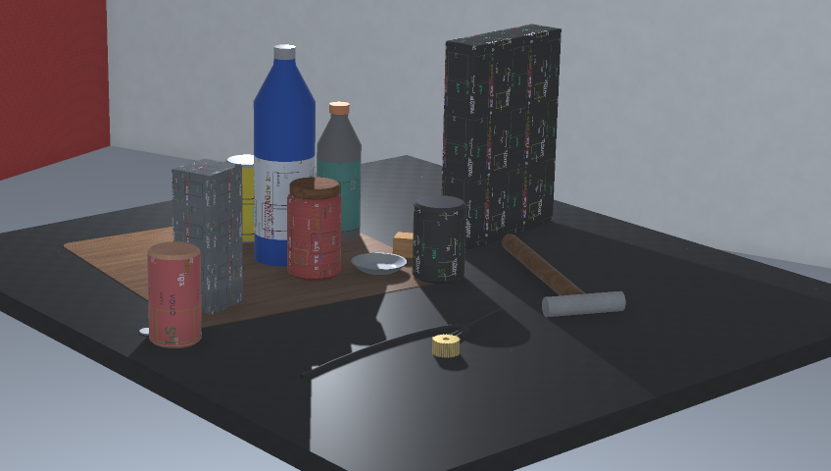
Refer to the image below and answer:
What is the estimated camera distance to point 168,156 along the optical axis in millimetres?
6883

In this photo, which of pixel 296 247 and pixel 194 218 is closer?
pixel 194 218

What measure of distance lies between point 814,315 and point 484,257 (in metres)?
0.495

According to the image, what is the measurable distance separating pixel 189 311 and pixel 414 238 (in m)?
0.408

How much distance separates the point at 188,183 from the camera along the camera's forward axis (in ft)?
7.630

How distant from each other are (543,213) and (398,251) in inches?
11.62

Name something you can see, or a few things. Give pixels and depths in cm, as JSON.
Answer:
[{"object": "hammer", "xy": [562, 286], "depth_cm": 244.6}, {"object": "bowl", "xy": [378, 263], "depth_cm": 257.7}]

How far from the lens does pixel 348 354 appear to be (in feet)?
7.267

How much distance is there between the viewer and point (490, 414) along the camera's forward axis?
205.6cm

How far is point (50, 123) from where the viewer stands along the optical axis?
21.935 ft

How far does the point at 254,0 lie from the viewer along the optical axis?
652.7 centimetres

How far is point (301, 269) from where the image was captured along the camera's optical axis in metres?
2.498

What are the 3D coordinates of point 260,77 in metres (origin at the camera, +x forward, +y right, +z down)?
(6.597, -0.573, -0.584)

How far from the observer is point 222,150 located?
22.186 feet

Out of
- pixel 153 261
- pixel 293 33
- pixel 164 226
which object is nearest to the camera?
pixel 153 261

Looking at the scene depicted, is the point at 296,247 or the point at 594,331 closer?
the point at 594,331

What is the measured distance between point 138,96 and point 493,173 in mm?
4408

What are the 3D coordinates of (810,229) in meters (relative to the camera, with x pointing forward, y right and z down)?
(5.700, 1.261, -0.020)
